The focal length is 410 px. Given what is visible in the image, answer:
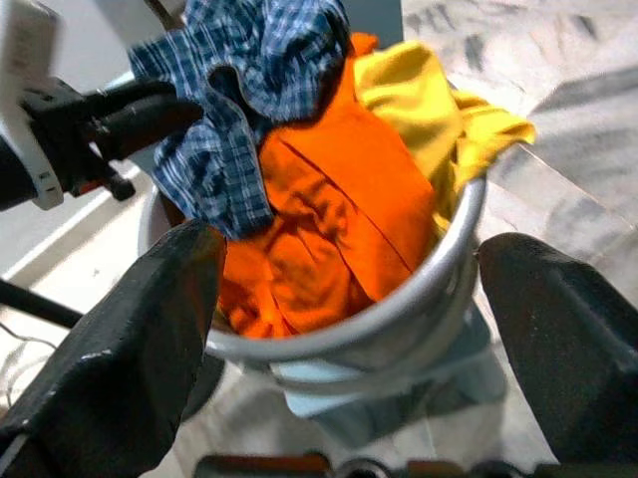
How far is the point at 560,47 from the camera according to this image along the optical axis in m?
1.047

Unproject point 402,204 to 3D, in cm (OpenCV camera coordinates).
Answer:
(6.3, -2.5, 30.7)

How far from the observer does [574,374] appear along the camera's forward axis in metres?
0.066

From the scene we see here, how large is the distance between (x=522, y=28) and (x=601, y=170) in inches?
20.18

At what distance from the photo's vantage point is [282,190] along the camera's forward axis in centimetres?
34.8

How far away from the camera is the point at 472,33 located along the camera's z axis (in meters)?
1.180

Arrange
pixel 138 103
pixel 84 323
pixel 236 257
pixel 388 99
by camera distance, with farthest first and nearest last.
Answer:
pixel 236 257 → pixel 388 99 → pixel 138 103 → pixel 84 323

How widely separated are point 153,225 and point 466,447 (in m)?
0.663

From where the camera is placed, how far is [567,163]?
900 mm

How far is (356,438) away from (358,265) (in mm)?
574

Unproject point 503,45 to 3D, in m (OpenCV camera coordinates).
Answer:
(0.514, -0.539, 1.116)

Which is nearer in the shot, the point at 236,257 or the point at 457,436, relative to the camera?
the point at 236,257

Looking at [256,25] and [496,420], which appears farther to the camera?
[496,420]

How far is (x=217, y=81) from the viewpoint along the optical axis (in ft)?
1.102

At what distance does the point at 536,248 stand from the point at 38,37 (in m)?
0.248

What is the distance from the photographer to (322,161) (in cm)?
32.4

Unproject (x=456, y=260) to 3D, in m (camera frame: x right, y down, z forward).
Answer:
(0.099, 0.017, 0.292)

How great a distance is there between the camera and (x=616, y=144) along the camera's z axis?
2.893ft

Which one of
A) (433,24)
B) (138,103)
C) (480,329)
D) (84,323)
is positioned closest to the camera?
(84,323)

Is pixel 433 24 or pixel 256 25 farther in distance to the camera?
pixel 433 24

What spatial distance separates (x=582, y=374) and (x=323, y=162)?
275 mm

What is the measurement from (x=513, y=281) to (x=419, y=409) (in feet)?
2.582

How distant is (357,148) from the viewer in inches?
12.57
